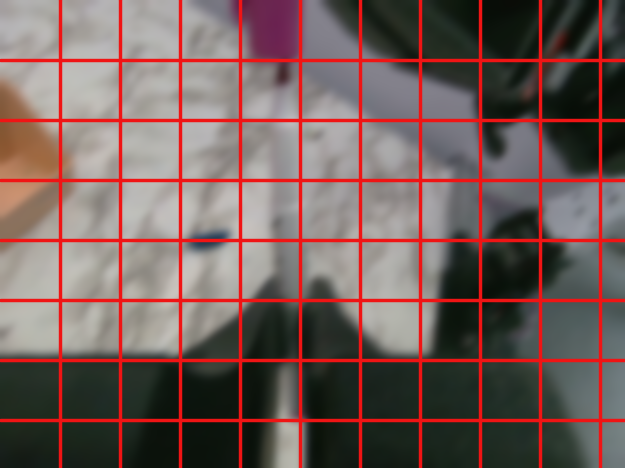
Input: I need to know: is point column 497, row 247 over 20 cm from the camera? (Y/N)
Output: Y.
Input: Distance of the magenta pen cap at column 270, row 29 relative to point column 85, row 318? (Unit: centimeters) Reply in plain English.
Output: Straight-line distance, point column 85, row 318 to the magenta pen cap at column 270, row 29: 31.8 cm.
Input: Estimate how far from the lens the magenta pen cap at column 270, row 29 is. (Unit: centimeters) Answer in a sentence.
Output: The magenta pen cap at column 270, row 29 appears at a camera distance of 7.6 cm.
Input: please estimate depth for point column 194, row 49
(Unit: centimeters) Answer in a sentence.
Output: The distance between the lens and point column 194, row 49 is 56.8 cm.
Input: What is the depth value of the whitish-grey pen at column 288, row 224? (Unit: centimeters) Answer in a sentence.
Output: The scene depth at the whitish-grey pen at column 288, row 224 is 9.9 cm.
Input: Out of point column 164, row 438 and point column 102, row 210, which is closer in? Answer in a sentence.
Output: Out of point column 164, row 438 and point column 102, row 210, closest to the camera is point column 164, row 438.
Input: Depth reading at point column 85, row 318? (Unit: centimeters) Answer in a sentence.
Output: From the lens, point column 85, row 318 is about 31.4 cm away.
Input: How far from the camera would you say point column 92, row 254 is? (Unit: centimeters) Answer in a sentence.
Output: Point column 92, row 254 is at a depth of 34.4 cm.
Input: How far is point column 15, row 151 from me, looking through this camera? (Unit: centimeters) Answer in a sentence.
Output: The camera sees point column 15, row 151 at a depth of 35.4 cm.
